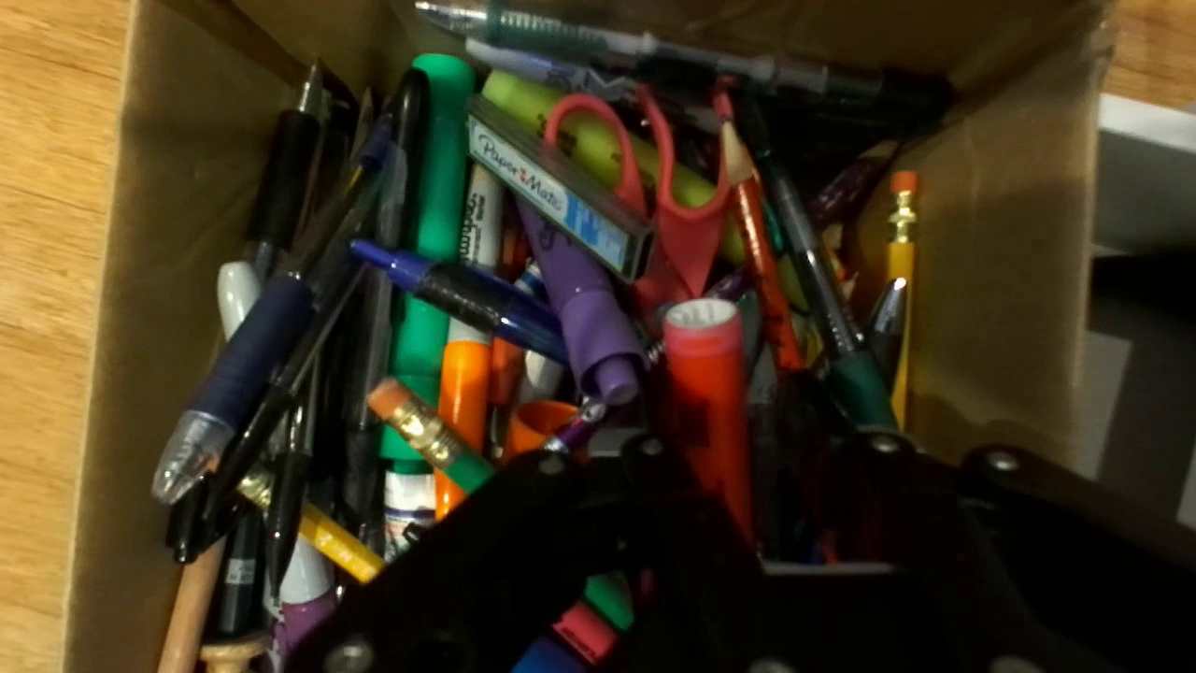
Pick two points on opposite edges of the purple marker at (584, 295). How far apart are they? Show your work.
Actual size ≈ 1.6 cm
Edge pixels: (553, 307), (610, 287)
Apparent size = √((610 − 553)² + (307 − 287)²) = 60 px
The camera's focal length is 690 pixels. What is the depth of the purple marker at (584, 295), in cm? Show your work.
Depth = focal length × actual size / apparent size = 690 × 1.6 / 60 = 18.4 cm
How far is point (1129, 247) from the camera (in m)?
0.328
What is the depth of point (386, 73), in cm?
20.6
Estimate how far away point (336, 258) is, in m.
0.177
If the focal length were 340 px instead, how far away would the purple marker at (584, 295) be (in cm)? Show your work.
Depth = focal length × actual size / apparent size = 340 × 1.6 / 60 = 9.1 cm
